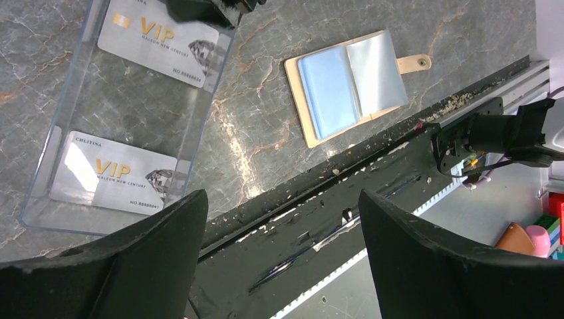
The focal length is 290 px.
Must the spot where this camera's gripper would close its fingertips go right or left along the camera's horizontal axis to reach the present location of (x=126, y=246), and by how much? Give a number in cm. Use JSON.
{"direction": "left", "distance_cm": 4.1}

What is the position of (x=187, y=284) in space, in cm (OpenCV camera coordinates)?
(-4.1, 5.1, 11.7)

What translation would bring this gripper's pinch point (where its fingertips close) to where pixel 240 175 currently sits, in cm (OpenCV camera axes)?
(-4.8, -0.2, 16.2)

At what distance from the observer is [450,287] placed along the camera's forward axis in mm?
67

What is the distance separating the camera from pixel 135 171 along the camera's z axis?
260mm

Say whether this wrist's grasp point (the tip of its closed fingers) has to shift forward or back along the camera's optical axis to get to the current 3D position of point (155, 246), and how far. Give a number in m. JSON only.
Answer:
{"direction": "back", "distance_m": 0.061}

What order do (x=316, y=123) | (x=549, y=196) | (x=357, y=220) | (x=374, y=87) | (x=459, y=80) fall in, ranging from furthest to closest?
(x=549, y=196), (x=459, y=80), (x=357, y=220), (x=374, y=87), (x=316, y=123)

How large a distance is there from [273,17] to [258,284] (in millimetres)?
298

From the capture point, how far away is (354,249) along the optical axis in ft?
1.328

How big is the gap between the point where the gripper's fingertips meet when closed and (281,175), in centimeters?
18.6

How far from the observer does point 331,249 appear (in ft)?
1.258

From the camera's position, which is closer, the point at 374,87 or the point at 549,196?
the point at 374,87

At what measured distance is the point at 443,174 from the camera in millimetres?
478

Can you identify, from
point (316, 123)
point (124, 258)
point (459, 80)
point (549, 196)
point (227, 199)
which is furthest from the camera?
point (549, 196)

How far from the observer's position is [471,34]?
47.1 cm

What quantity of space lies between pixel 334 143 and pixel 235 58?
158 millimetres

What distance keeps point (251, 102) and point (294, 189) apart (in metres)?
0.116

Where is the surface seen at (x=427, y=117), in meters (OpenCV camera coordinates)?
(0.228, -0.071, 0.464)

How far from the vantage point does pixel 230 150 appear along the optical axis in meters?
0.301

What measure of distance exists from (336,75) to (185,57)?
16.8cm

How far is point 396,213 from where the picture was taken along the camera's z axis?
0.106 metres

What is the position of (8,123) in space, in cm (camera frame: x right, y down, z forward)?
(-20.9, -2.8, 21.5)

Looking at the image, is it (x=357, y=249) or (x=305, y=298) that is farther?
(x=357, y=249)

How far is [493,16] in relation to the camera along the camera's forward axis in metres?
0.494

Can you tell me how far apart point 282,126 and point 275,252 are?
0.149 meters

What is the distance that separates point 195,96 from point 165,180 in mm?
86

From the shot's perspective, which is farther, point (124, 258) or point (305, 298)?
point (305, 298)
